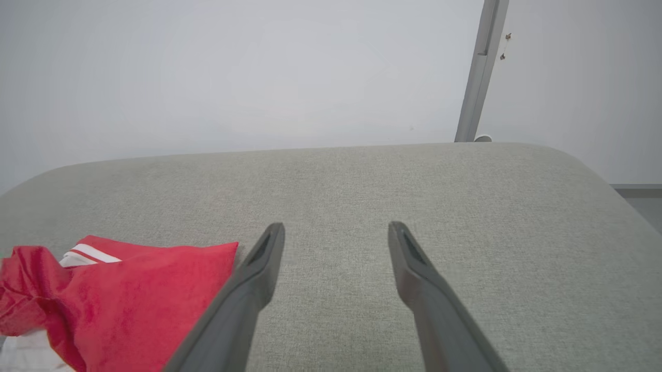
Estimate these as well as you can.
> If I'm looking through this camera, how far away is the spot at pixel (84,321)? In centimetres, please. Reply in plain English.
It's about 18.0 centimetres away.
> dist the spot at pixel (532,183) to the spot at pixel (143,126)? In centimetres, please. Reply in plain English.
roughly 80.0 centimetres
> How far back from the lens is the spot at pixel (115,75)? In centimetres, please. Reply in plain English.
About 54.4 centimetres.
